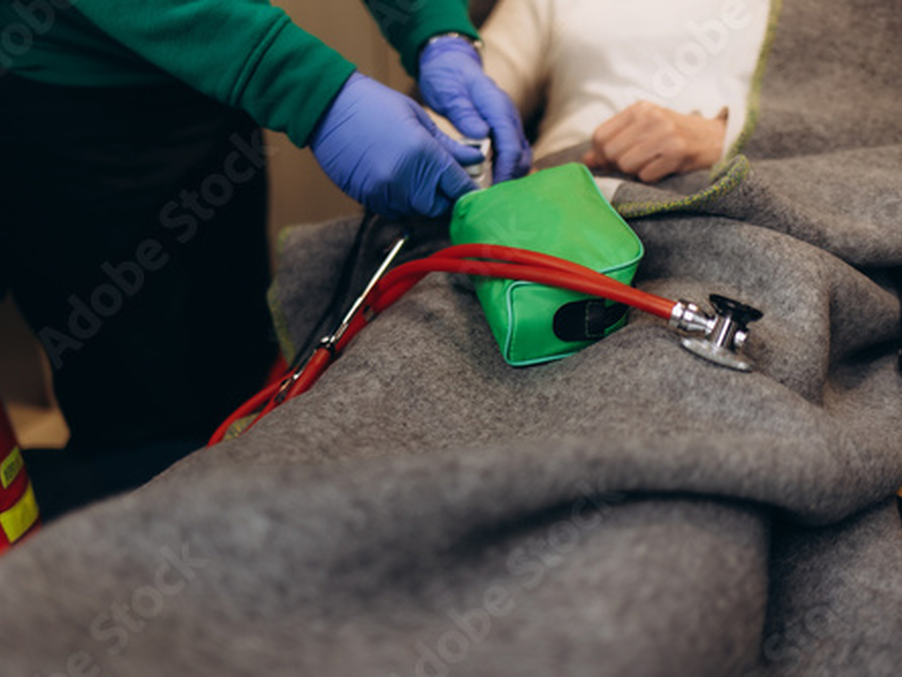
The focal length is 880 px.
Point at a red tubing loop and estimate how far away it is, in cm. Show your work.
Position in the image: (448, 262)
Edges: (209, 440), (675, 303)
Apparent size = √((675 - 209)² + (440 - 303)²) = 486 px
Actual size ≈ 33.5 cm
Depth = focal length × actual size / apparent size = 880 × 33.5 / 486 = 60.7 cm
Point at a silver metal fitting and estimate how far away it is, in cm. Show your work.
Position in the image: (716, 331)
Edges: (671, 313), (746, 341)
Apparent size = √((746 - 671)² + (341 - 313)²) = 80 px
Actual size ≈ 5.0 cm
Depth = focal length × actual size / apparent size = 880 × 5.0 / 80 = 55.0 cm
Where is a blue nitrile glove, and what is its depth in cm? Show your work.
Position in the image: (390, 153)
Edges: (327, 112), (461, 195)
Apparent size = √((461 - 327)² + (195 - 112)²) = 158 px
Actual size ≈ 13.5 cm
Depth = focal length × actual size / apparent size = 880 × 13.5 / 158 = 75.2 cm
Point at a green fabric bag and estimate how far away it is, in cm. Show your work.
Position in the image: (558, 234)
Edges: (542, 171), (556, 357)
Apparent size = √((556 - 542)² + (357 - 171)²) = 187 px
Actual size ≈ 13.2 cm
Depth = focal length × actual size / apparent size = 880 × 13.2 / 187 = 62.1 cm
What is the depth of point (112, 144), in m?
0.85
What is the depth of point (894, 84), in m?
0.83
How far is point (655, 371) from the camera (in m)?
0.55
